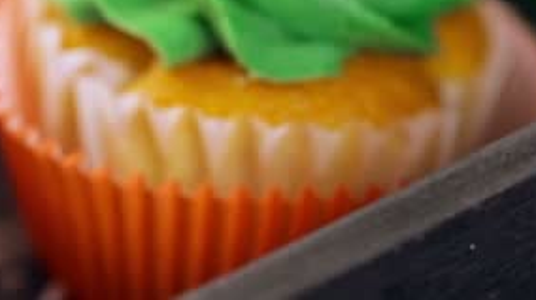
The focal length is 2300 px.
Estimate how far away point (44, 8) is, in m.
0.319
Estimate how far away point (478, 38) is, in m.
0.324
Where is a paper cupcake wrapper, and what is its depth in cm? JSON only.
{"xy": [248, 144], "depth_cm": 30.1}
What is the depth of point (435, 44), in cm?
31.6
